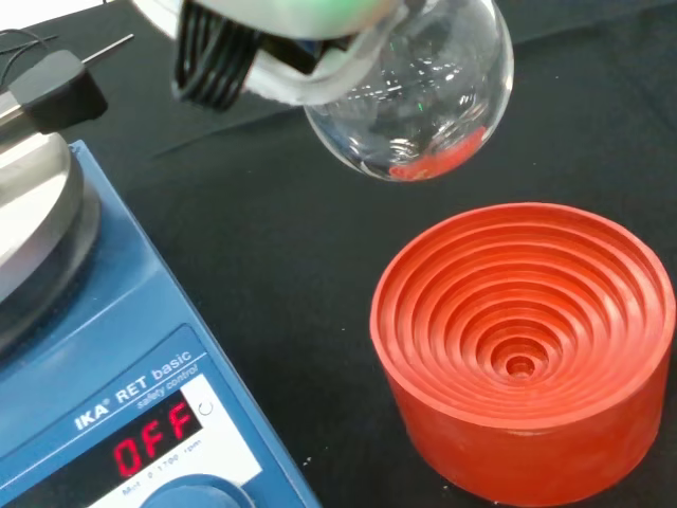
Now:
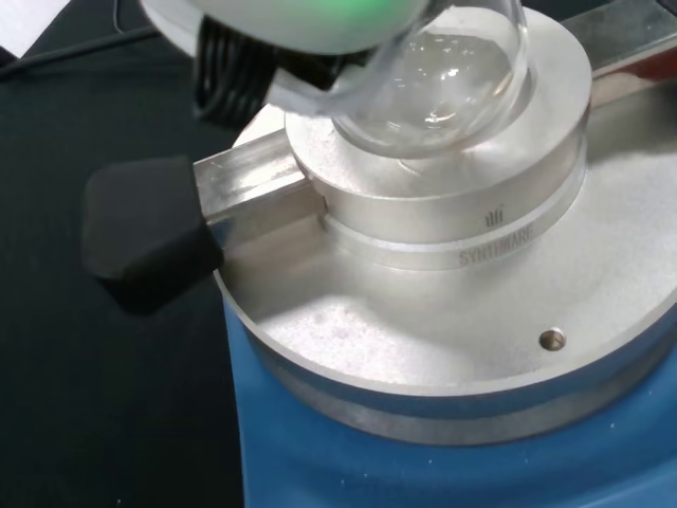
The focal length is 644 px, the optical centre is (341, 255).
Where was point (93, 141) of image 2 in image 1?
out of view
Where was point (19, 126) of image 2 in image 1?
out of view
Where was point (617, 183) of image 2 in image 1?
[1, 207]
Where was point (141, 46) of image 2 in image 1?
out of view
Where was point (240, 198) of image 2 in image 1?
out of view
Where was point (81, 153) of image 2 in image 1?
out of view
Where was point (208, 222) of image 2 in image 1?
out of view
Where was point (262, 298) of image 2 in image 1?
out of view
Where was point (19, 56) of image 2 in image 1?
out of view
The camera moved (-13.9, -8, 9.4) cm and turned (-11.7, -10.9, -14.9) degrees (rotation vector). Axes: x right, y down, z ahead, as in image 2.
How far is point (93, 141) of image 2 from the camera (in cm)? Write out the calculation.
In image 1: out of view, so can't triangulate
Depth by eye ≈ 39.3 cm
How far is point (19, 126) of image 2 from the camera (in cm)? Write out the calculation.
In image 1: out of view, so can't triangulate
Depth by eye ≈ 42.3 cm
